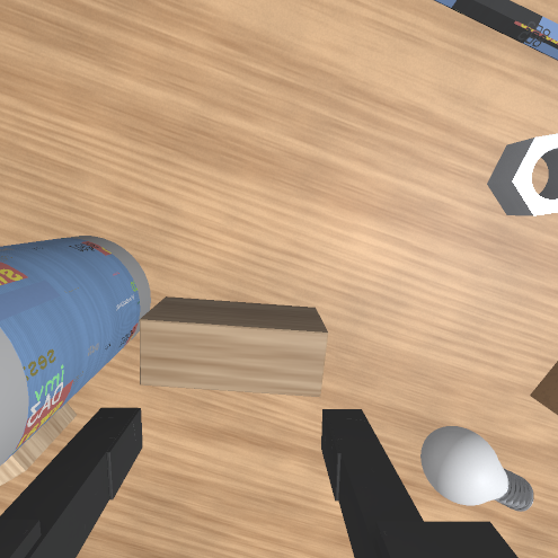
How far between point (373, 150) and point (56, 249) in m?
0.14

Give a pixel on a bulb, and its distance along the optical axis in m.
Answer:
[471, 470], 0.156 m

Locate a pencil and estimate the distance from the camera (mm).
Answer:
(492, 11), 140 mm

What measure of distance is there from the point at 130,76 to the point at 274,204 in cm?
8.4

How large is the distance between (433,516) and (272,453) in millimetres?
105

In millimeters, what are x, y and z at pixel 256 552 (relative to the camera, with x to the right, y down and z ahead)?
(-14, 166, 201)

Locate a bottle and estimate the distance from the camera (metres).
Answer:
[32,339], 0.083 metres

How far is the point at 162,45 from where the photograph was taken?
0.477 ft

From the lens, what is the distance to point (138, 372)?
17.5 cm

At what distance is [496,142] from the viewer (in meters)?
0.16

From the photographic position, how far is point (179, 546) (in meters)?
0.20

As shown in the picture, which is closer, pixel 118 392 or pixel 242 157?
pixel 242 157

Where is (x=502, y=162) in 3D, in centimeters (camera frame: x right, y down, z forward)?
(10.1, -5.3, 15.7)

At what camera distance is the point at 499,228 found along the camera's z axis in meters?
0.17

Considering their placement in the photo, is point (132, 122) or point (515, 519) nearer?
point (132, 122)

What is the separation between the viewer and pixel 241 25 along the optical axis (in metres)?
0.14

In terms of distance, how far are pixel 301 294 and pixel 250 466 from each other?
0.10 m

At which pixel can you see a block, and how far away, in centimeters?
[232,346], 13.5 centimeters

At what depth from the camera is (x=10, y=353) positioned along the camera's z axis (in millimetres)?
76

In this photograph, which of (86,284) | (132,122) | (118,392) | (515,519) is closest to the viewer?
(86,284)

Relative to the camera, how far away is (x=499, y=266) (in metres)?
0.17
